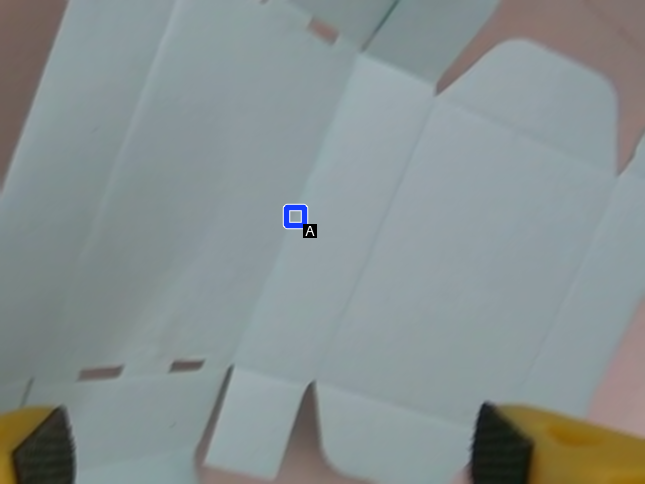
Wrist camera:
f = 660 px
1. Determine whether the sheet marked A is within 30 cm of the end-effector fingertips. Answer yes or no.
yes
